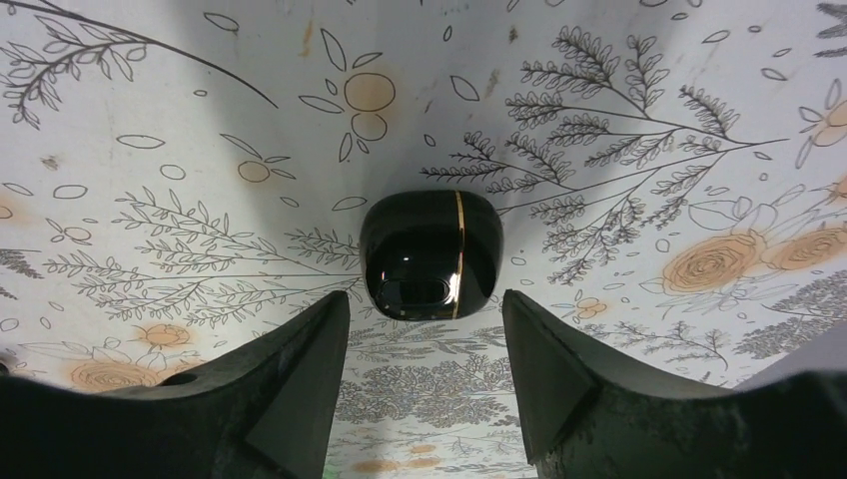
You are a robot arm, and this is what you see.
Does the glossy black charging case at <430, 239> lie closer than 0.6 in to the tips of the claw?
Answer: no
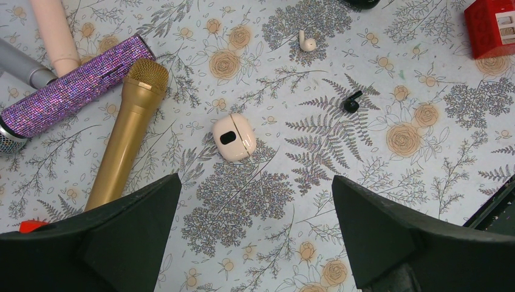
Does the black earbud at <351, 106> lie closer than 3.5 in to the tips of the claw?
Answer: no
